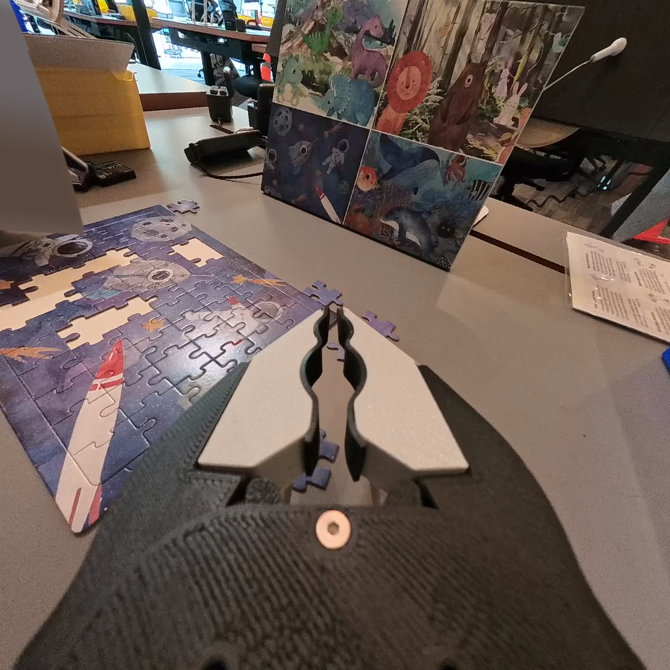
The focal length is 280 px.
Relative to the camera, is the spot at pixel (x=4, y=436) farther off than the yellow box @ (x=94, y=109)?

No.

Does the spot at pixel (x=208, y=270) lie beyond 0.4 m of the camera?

No.

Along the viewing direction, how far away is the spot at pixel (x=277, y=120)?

~0.375 m.

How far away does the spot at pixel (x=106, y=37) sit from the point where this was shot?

~3.101 m.

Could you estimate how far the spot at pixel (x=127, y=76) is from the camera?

~0.428 m.

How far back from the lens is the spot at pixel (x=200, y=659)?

~0.037 m.

